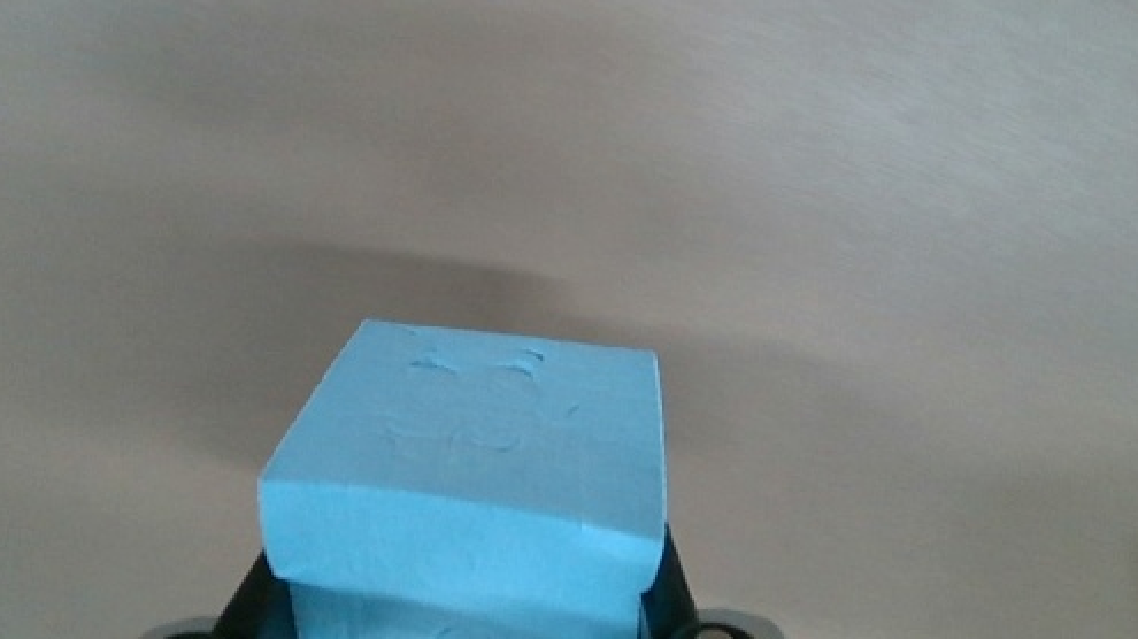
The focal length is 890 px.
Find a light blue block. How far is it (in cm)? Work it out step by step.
Position in the image: (465, 486)
Opposite edges: (267, 553), (660, 553)
Apparent size = 660 − 267 = 393 px
True size ≈ 5.7 cm
Distance from the camera = focal length × true size / apparent size = 890 × 5.7 / 393 = 12.9 cm
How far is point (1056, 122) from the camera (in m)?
0.219
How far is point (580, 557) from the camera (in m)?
0.124
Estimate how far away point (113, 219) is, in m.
0.243
